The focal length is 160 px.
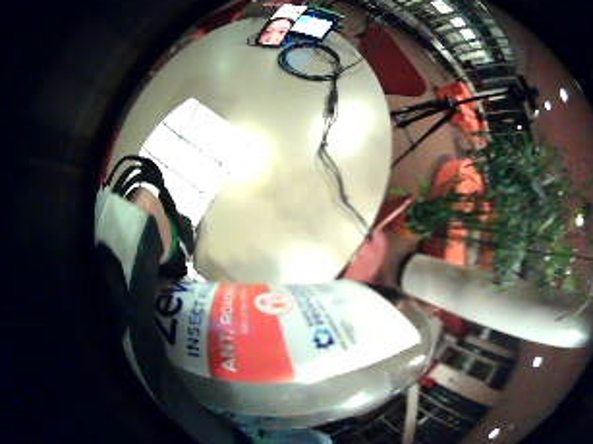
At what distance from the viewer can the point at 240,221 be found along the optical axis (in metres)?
0.289

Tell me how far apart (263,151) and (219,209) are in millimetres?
132

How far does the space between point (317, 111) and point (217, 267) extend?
37.2 cm

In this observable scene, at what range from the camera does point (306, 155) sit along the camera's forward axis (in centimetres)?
28.4

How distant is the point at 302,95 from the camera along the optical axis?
27.0 cm

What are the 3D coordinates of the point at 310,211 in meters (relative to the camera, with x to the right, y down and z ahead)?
(0.025, -0.019, 0.292)

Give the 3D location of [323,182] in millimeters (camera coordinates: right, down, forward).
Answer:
(48, -74, 287)

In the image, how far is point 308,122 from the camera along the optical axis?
0.278 meters

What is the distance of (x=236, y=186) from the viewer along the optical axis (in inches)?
11.07

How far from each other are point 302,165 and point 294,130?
74mm

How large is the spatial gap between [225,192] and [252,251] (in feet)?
0.393

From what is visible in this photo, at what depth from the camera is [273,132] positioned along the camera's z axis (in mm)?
274

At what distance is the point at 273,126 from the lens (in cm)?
27.2

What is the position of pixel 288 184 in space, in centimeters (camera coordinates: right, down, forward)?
(-1.6, -6.8, 28.8)

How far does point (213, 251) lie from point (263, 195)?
14.6cm

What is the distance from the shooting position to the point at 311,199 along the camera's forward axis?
290mm

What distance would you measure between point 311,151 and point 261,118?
12.3cm

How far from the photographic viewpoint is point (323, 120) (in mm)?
280
